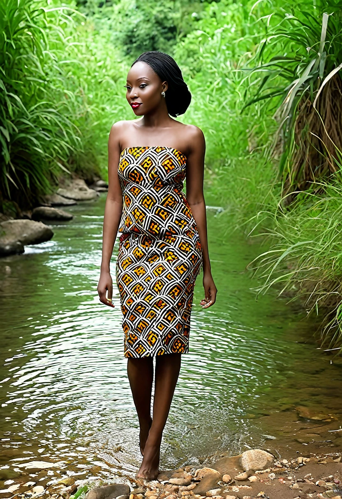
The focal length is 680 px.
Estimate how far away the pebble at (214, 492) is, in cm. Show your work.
Endpoints: (205, 494), (221, 491)
Actual size ~ 5.2 cm
Apparent size = sqrt((221 - 205)**2 + (494 - 491)**2) = 16 px
Distance from the camera = focal length * actual size / apparent size = 680 * 5.2 / 16 = 221.0 cm
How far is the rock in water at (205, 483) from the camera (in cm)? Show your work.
Endpoints: (196, 476), (221, 476)
Actual size ~ 8.7 cm
Apparent size = 221 - 196 = 25 px
Distance from the camera = focal length * actual size / apparent size = 680 * 8.7 / 25 = 236.6 cm
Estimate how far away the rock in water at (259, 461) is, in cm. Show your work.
Endpoints: (240, 461), (273, 457)
Actual size ~ 12.5 cm
Apparent size = sqrt((273 - 240)**2 + (461 - 457)**2) = 33 px
Distance from the camera = focal length * actual size / apparent size = 680 * 12.5 / 33 = 257.6 cm
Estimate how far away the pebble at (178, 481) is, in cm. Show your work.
Endpoints: (168, 482), (191, 479)
Actual size ~ 8.0 cm
Apparent size = sqrt((191 - 168)**2 + (482 - 479)**2) = 23 px
Distance from the camera = focal length * actual size / apparent size = 680 * 8.0 / 23 = 236.5 cm
